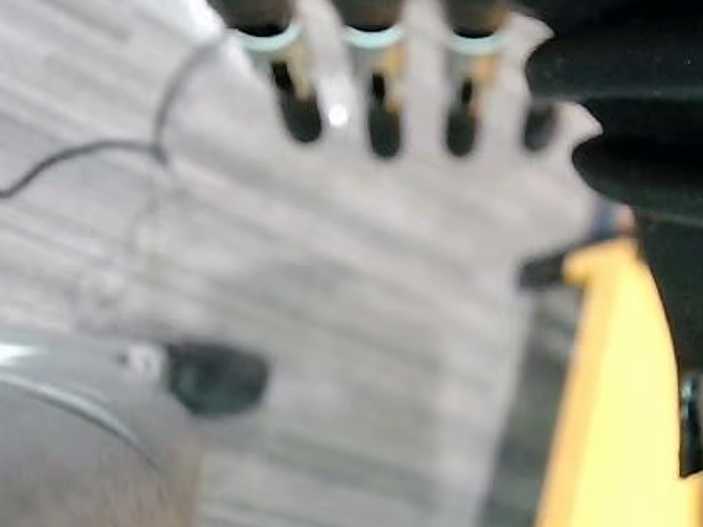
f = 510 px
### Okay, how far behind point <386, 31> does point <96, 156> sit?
0.400 m

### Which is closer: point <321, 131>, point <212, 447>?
point <321, 131>

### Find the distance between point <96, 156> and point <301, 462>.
0.377 m

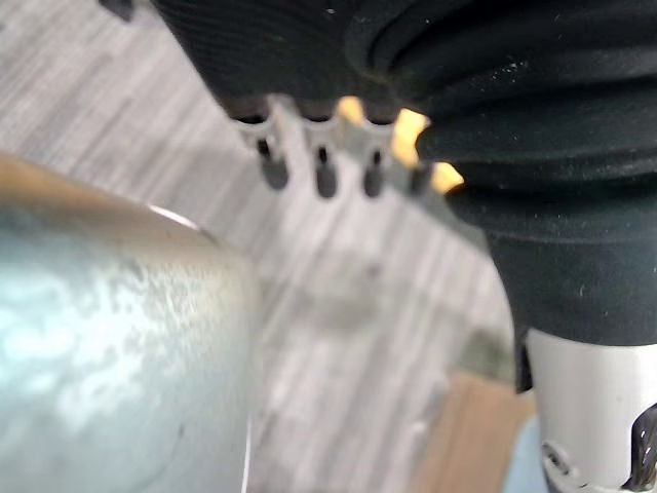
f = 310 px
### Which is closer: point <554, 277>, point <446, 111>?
point <446, 111>

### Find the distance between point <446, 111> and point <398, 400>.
0.643 m

